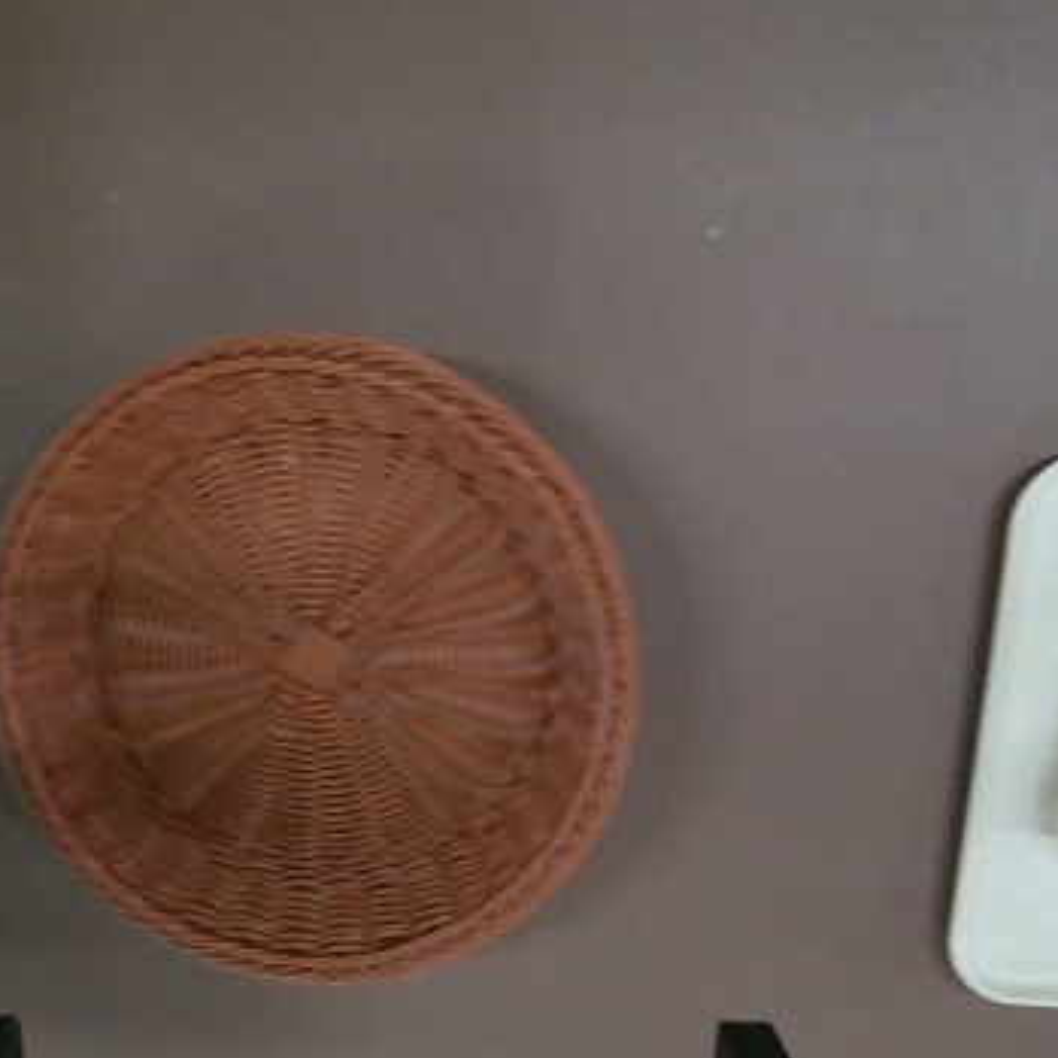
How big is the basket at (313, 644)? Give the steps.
True size ≈ 28.7 cm
Edge pixels: (167, 366), (461, 954)
Apparent size = sqrt((461 - 167)^2 + (954 - 366)^2) = 657 px
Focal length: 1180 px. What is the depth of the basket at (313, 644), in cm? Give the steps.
Distance = focal length * true size / apparent size = 1180 * 28.7 / 657 = 51.5 cm
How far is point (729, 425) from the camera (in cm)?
52.1
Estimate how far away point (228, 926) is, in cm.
55.8
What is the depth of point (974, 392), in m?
0.507
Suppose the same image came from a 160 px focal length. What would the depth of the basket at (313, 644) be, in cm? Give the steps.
Distance = focal length * true size / apparent size = 160 * 28.7 / 657 = 7.0 cm
